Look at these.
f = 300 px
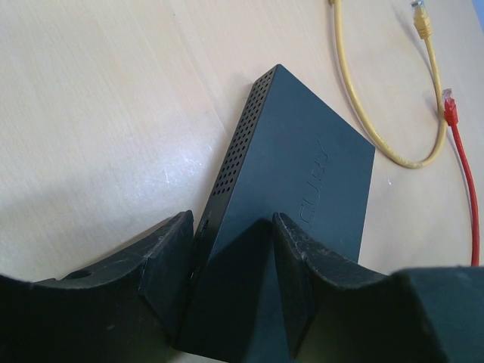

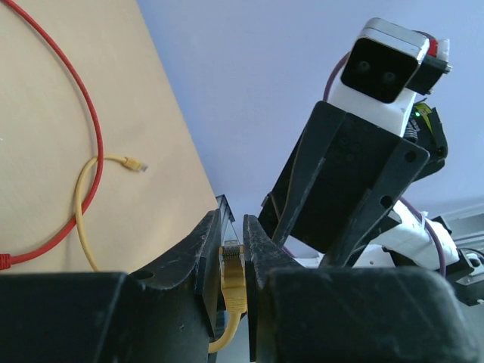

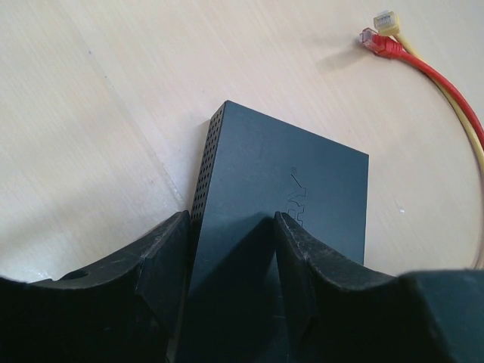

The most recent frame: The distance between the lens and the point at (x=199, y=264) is 12.7 centimeters.
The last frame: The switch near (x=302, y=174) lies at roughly 15.7 centimeters from the camera.
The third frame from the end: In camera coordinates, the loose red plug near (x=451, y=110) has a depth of 33.5 centimeters.
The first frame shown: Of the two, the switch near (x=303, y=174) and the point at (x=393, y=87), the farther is the point at (x=393, y=87).
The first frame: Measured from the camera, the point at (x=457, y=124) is 34.6 centimeters away.
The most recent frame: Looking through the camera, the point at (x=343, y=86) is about 22.3 centimeters away.
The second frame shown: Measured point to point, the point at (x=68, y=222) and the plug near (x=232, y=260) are 22.4 centimeters apart.
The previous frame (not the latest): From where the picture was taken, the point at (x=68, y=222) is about 28.5 centimeters away.
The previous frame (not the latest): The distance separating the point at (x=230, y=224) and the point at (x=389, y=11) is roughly 63.2 centimeters.
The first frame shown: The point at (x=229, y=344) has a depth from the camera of 12.6 centimeters.
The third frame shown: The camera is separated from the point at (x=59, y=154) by 13.7 centimeters.
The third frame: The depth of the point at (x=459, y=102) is 27.6 centimeters.
